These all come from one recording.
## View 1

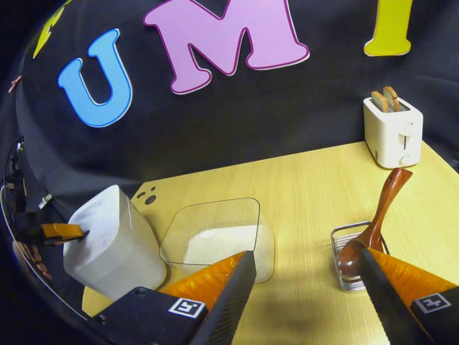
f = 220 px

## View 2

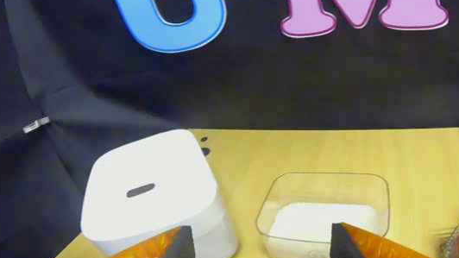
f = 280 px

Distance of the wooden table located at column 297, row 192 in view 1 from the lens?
~52.5 cm.
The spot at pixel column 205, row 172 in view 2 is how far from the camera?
~42.9 cm.
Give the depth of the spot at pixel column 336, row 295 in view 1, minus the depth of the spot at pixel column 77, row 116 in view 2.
-54.0 cm.
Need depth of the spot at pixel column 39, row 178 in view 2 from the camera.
~81.1 cm.
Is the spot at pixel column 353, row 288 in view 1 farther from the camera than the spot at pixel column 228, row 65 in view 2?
No.
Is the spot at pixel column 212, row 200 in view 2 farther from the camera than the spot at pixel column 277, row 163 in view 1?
No.
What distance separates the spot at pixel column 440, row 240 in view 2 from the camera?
~34.7 cm.
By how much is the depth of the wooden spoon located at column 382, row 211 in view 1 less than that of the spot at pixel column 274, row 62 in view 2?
39.9 cm.
